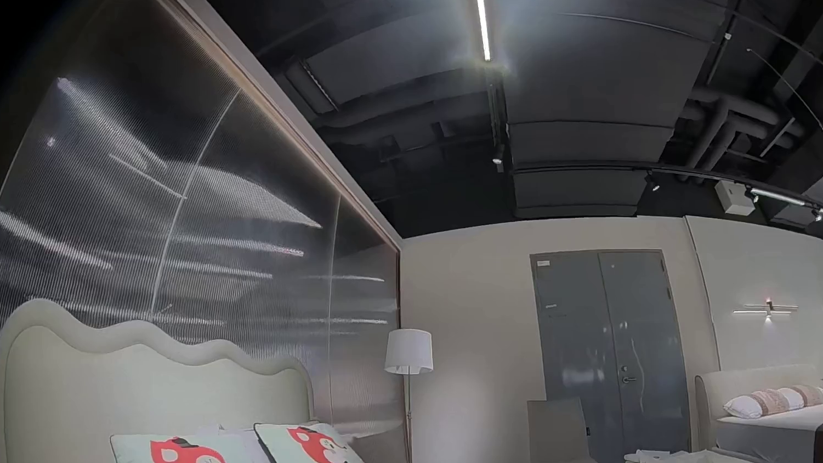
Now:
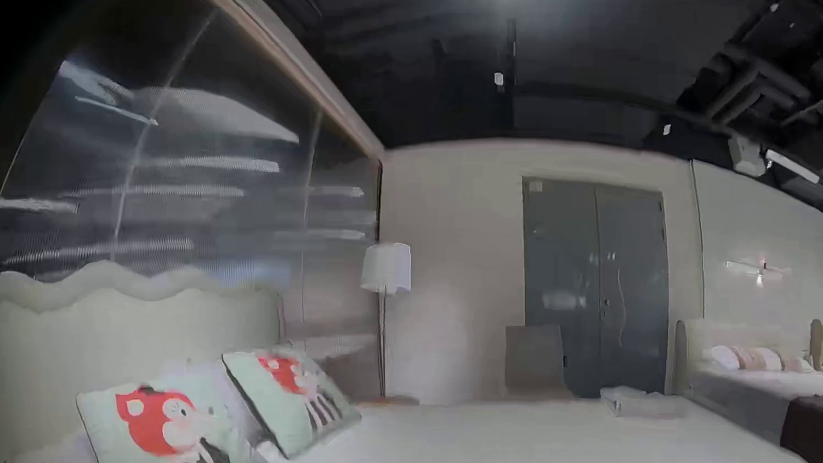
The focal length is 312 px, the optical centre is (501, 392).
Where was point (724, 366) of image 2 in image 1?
[747, 415]
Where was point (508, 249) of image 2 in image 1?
[524, 329]
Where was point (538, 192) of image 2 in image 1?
[546, 268]
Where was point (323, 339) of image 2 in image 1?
[350, 423]
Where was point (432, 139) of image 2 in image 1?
[444, 228]
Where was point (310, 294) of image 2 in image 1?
[337, 377]
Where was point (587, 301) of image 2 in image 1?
[605, 373]
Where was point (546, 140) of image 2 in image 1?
[548, 219]
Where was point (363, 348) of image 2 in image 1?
[390, 430]
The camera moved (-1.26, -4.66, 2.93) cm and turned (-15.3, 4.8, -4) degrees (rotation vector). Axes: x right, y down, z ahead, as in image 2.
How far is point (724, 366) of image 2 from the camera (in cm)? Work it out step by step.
Match in image 1: (747, 415)
Lens distortion: too large to triangulate
Depth ~ 231.7 cm
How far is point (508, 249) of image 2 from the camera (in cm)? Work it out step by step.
Match in image 1: (524, 329)
Lens distortion: too large to triangulate
Depth ~ 265.9 cm
